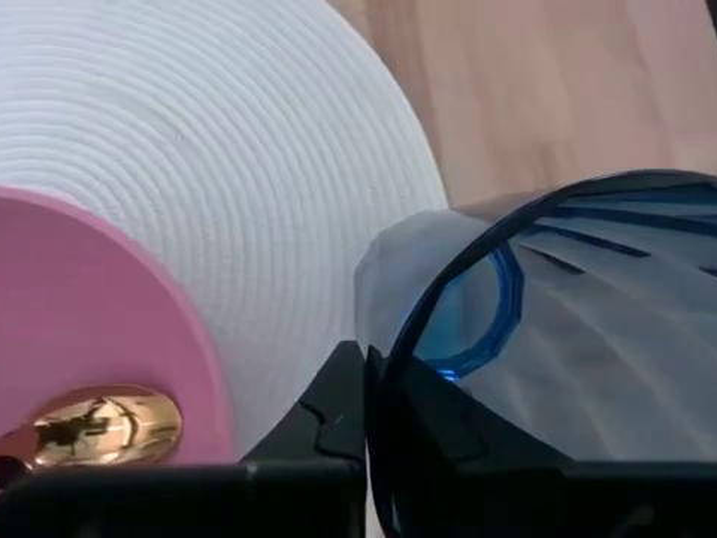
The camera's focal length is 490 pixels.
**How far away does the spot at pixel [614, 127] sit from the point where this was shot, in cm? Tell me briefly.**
The spot at pixel [614, 127] lies at roughly 24.2 centimetres from the camera.

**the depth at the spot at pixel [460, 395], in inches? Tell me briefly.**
The spot at pixel [460, 395] appears at a camera distance of 3.1 inches.

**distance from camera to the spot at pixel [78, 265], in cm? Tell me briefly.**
Looking through the camera, the spot at pixel [78, 265] is about 13.6 centimetres away.

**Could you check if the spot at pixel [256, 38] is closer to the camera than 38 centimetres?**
yes

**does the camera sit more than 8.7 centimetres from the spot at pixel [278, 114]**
yes

